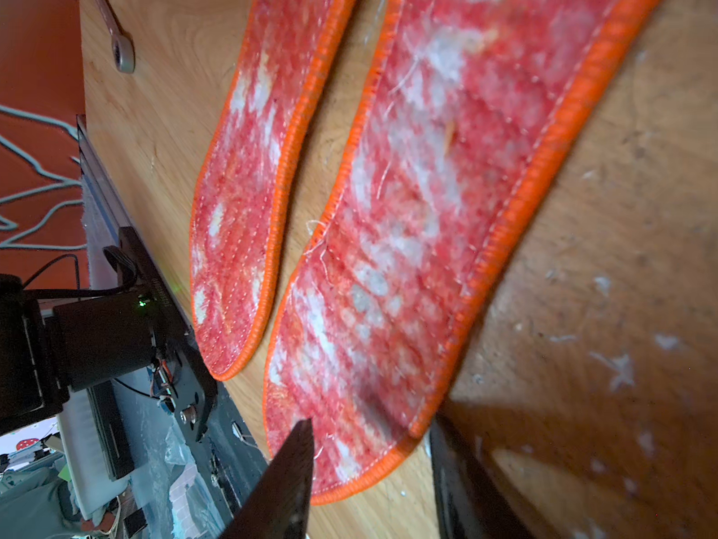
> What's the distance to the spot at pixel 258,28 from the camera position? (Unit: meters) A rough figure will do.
0.12m
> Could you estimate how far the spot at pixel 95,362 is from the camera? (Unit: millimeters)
233mm
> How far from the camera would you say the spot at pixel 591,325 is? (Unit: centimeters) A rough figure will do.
6cm
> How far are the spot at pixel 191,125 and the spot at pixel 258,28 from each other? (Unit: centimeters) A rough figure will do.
9cm
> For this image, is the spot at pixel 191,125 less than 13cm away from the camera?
No
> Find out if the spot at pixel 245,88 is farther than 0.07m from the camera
Yes
